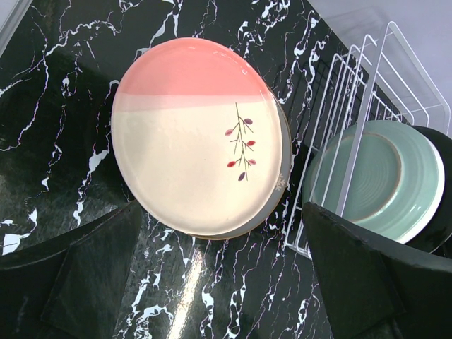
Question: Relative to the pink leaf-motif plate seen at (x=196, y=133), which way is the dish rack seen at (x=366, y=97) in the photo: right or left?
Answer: right

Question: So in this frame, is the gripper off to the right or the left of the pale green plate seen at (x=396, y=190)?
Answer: left

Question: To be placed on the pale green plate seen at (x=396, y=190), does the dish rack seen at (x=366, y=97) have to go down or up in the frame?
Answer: down

